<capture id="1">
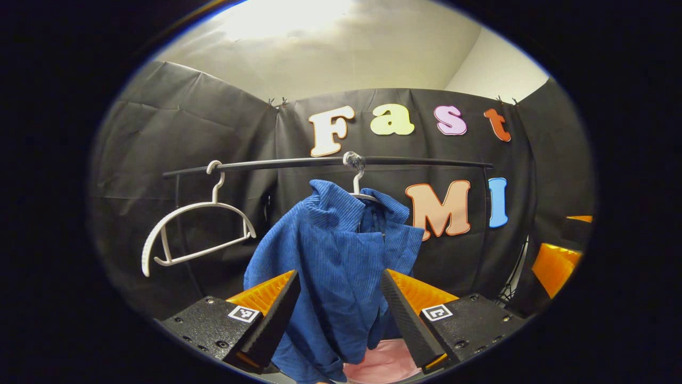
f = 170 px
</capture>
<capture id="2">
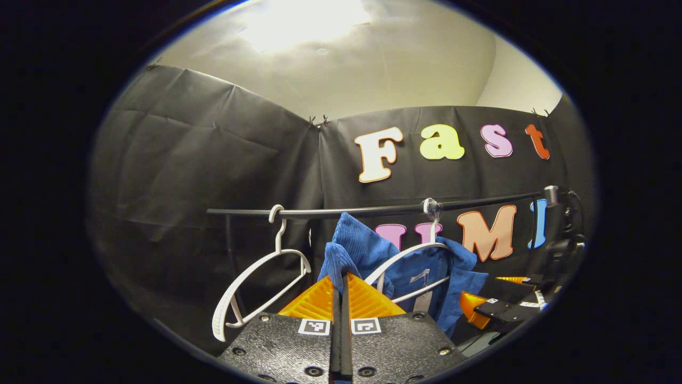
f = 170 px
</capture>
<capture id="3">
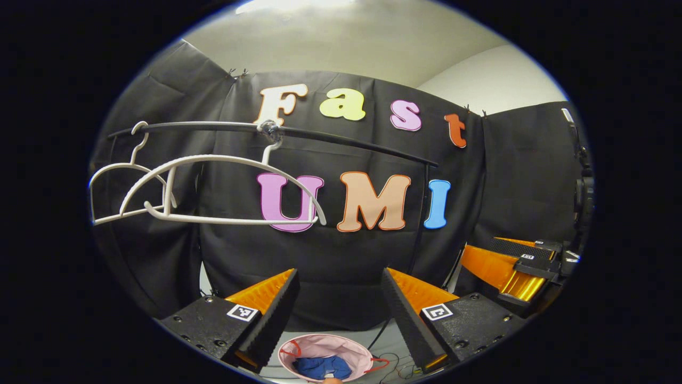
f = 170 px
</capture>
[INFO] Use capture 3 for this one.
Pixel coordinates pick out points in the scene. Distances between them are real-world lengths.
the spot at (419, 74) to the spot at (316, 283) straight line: 2416 mm
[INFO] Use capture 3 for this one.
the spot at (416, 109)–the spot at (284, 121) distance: 728 mm
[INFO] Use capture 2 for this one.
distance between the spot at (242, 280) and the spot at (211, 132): 606 mm
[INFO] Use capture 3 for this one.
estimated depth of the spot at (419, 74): 1338 mm
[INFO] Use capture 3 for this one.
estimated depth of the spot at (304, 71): 769 mm
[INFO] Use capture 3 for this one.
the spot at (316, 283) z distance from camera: 749 mm
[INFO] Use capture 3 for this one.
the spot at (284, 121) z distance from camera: 738 mm
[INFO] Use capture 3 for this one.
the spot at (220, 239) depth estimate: 708 mm
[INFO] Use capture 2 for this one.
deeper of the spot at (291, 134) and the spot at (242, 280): The spot at (291, 134)
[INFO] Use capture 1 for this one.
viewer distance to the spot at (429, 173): 704 mm
